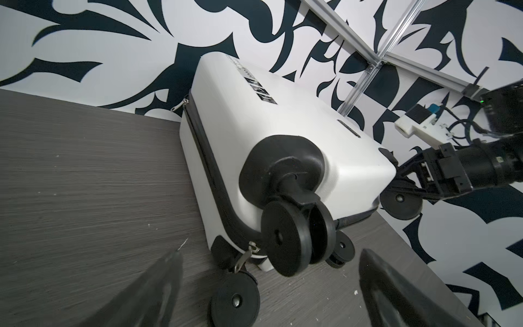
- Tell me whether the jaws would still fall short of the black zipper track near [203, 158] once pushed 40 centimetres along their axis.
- No
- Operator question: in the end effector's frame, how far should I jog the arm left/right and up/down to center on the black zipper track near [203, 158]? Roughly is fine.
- 10 centimetres to the left; 4 centimetres down
